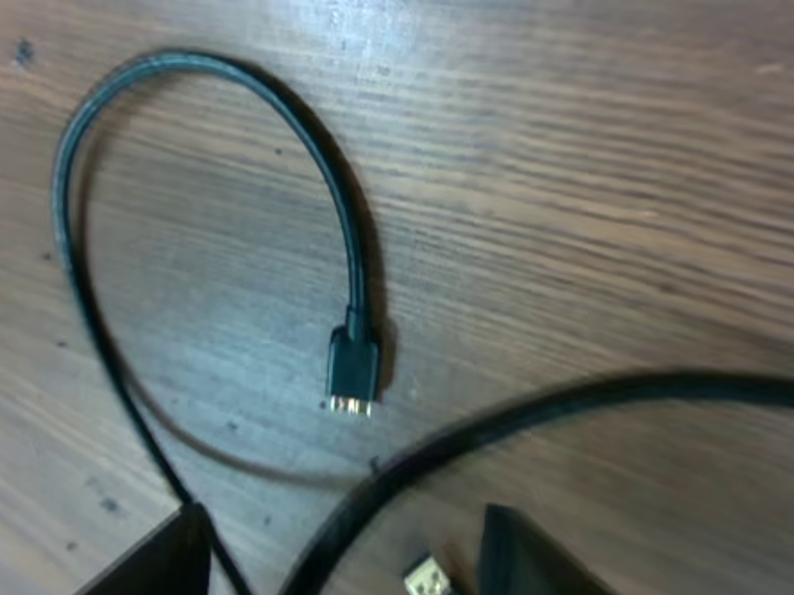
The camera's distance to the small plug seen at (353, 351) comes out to 7 in.
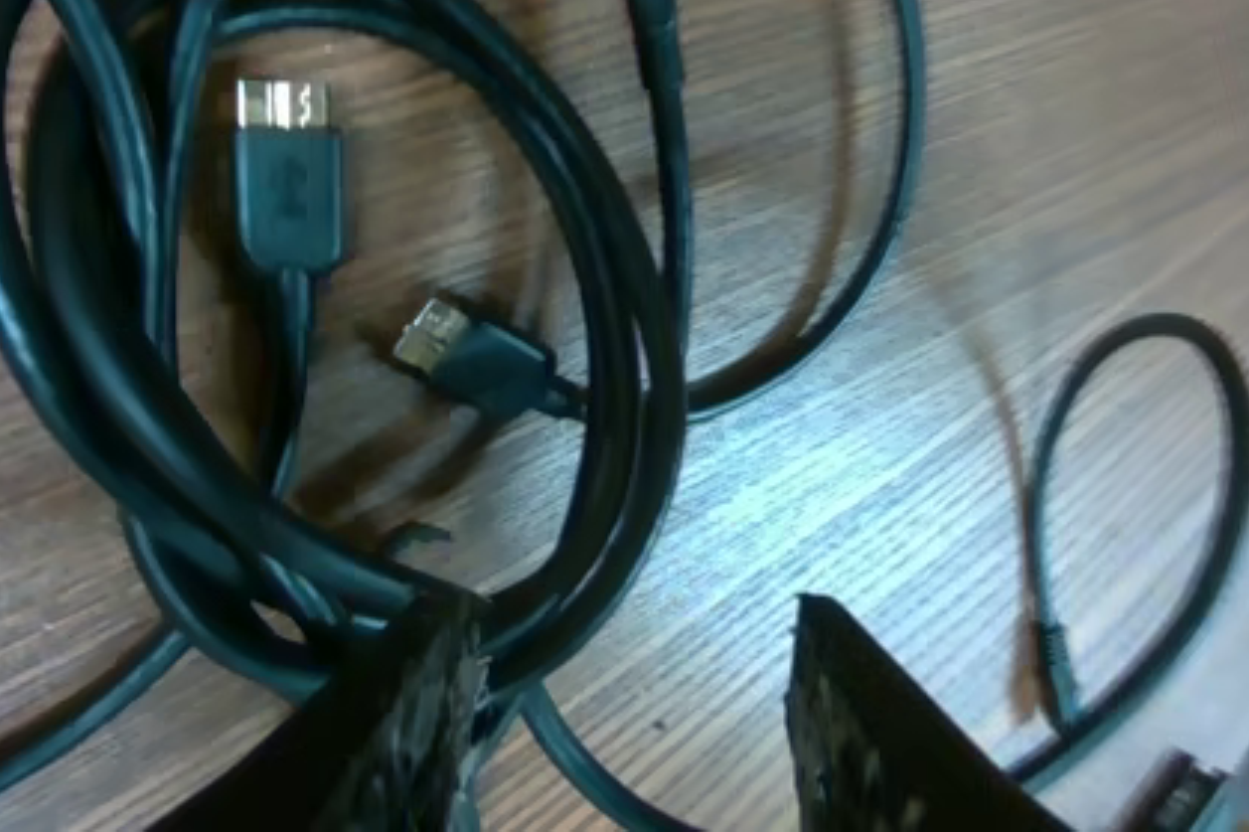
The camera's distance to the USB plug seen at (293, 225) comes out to 5 in.
